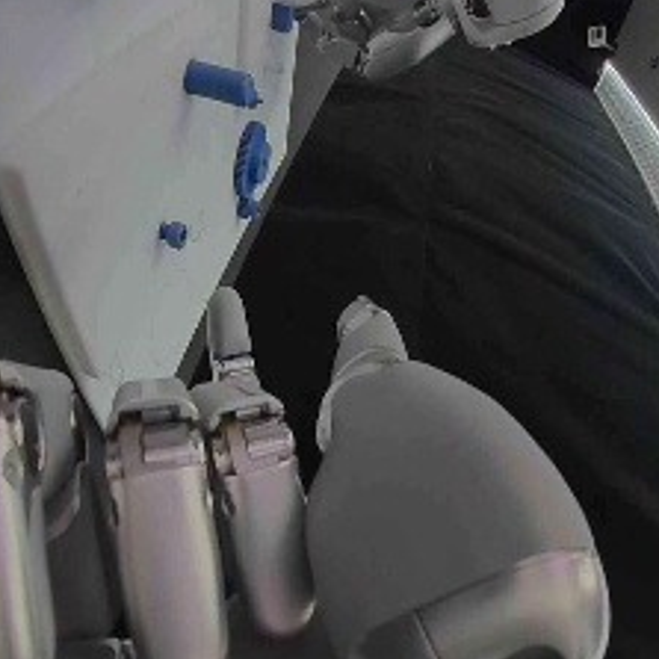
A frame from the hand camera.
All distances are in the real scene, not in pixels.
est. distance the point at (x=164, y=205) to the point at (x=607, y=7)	11.8 ft
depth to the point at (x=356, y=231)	3.7 ft
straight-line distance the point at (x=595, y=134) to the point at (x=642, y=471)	5.9 ft
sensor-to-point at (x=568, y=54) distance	8.2 ft
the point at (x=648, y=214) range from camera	5.4 ft
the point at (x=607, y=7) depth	7.4 ft
